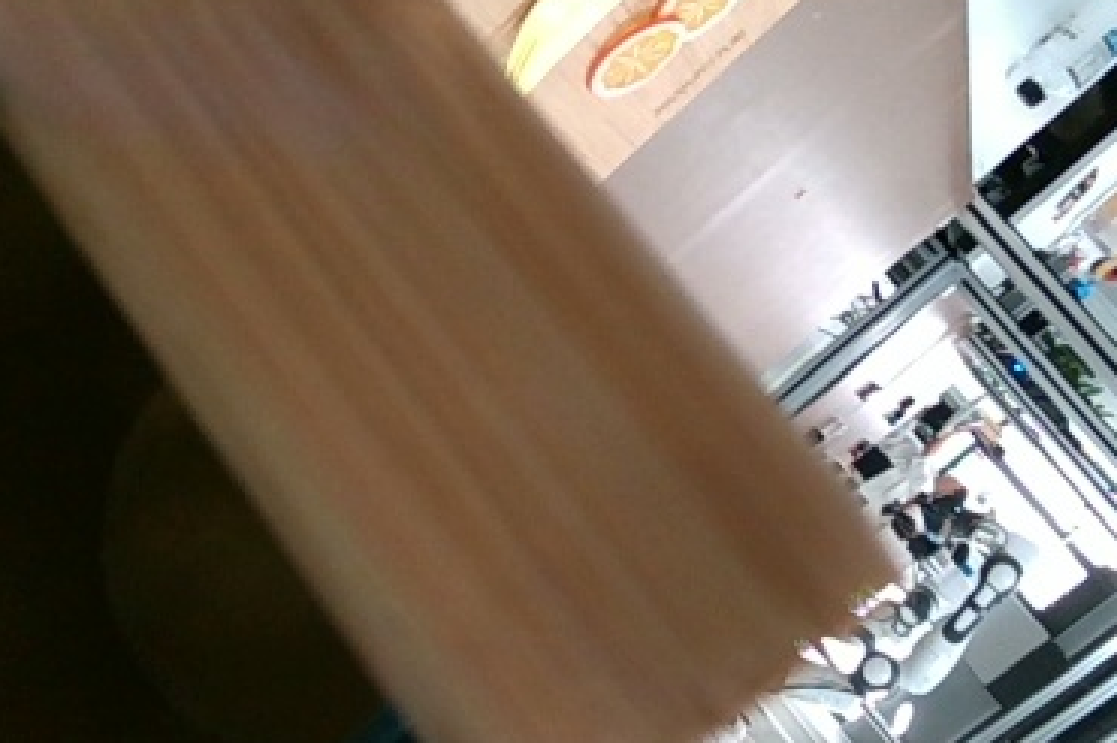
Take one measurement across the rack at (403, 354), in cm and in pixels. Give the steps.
Actual size ≈ 3.0 cm
Opposite edges: (124, 310), (481, 42)
Apparent size = √((481 − 124)² + (310 − 42)²) = 446 px
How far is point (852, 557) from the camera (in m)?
0.067
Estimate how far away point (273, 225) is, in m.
0.072
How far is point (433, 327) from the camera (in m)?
0.071
